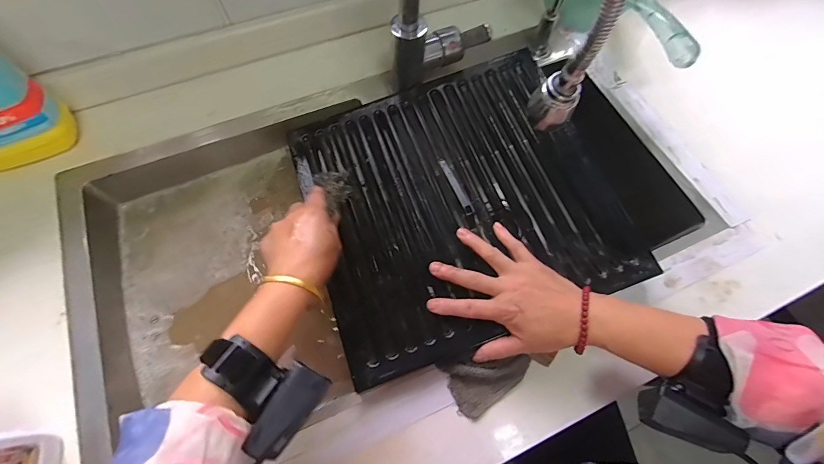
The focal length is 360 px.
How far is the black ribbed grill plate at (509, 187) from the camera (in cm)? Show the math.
Edges: (331, 307), (620, 198)
Actual size ≈ 36.8 cm
Size in the image = √((620 − 331)² + (307 − 198)²) = 309 px
Distance from the camera = focal length × actual size ÷ size in the image = 360 × 36.8 ÷ 309 = 42.9 cm
